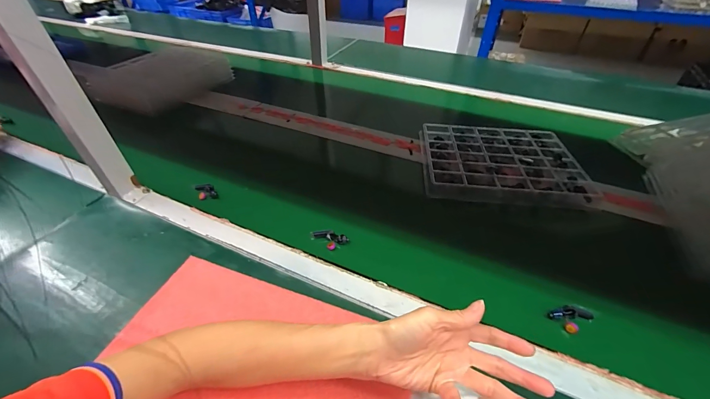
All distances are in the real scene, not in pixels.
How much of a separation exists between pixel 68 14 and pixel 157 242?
198.5 centimetres

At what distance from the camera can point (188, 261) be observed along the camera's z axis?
44.1 centimetres

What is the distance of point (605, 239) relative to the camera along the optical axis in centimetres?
63.4

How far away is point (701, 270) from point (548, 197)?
20.8 cm

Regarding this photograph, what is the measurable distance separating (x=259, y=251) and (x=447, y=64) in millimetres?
1116

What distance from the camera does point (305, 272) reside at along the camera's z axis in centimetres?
43.6

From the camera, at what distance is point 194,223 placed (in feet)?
1.671

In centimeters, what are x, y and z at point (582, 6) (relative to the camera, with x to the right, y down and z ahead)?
(158.1, -133.9, 212.4)

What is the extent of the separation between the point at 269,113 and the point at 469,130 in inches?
19.44

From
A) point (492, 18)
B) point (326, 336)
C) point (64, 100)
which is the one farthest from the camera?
point (492, 18)

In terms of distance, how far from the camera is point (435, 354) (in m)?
0.271

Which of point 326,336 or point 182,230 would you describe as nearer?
point 326,336

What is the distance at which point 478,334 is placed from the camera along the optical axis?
0.928ft

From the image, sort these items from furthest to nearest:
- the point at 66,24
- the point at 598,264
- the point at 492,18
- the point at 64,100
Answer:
1. the point at 492,18
2. the point at 66,24
3. the point at 598,264
4. the point at 64,100

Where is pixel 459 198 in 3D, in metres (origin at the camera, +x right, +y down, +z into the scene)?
(0.186, -0.002, 0.542)

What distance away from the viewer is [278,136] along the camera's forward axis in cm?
123.6

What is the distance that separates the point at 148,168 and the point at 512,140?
0.749 meters

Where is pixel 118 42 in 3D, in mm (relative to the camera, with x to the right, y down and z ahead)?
(-1117, -743, 1442)

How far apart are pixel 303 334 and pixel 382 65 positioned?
120.6cm

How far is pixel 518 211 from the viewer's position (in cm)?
55.3

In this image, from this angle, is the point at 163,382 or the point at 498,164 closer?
the point at 163,382

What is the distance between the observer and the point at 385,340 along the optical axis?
260 millimetres

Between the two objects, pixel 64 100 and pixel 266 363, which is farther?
pixel 64 100
